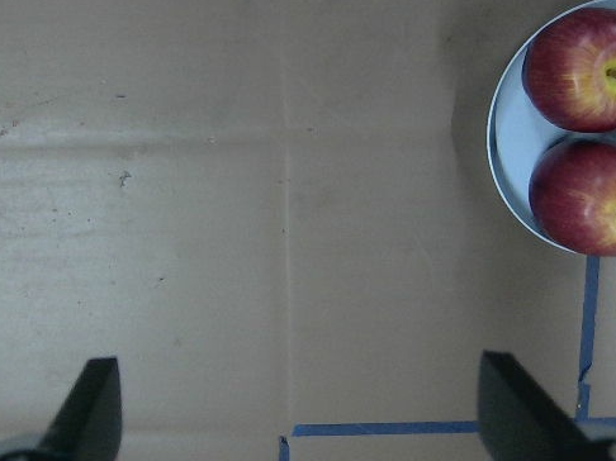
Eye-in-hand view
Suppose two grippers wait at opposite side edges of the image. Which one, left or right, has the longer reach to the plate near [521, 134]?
Left.
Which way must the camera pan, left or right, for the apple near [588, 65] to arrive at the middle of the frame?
Right.
